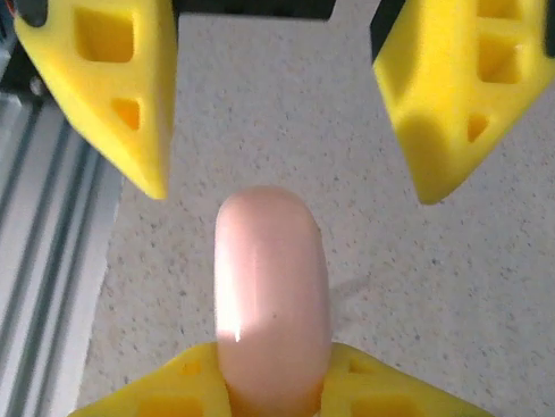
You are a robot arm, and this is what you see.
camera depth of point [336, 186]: 16.4 inches
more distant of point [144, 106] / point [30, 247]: point [30, 247]
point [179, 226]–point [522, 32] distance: 12.3 inches
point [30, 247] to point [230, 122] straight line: 8.1 inches
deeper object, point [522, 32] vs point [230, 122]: point [230, 122]
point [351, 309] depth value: 14.3 inches
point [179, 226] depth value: 14.5 inches
